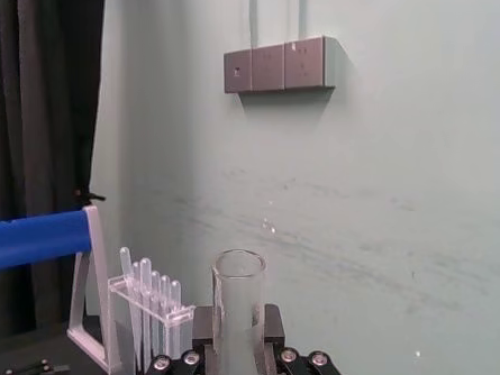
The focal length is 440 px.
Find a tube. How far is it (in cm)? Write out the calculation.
Pixel: (232, 371)
Endpoints: (214, 328), (263, 328)
Size in the image = 263 − 214 = 49 px
Real size ≈ 1.7 cm
Distance = focal length × real size ÷ size in the image = 440 × 1.7 ÷ 49 = 15.3 cm
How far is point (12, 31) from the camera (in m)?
1.06
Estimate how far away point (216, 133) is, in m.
1.06
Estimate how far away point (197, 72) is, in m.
1.10
